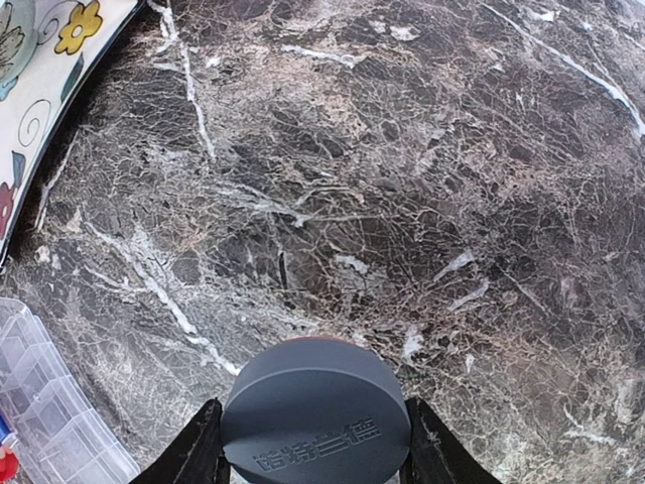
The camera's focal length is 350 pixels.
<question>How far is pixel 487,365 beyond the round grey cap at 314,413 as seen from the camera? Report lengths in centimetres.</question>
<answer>6.9</answer>
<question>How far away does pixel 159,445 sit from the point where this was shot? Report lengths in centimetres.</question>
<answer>15.7</answer>
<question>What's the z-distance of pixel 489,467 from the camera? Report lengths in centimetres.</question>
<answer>14.0</answer>
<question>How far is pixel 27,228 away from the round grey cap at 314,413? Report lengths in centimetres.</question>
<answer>22.5</answer>
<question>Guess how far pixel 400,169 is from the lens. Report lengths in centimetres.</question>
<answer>15.9</answer>
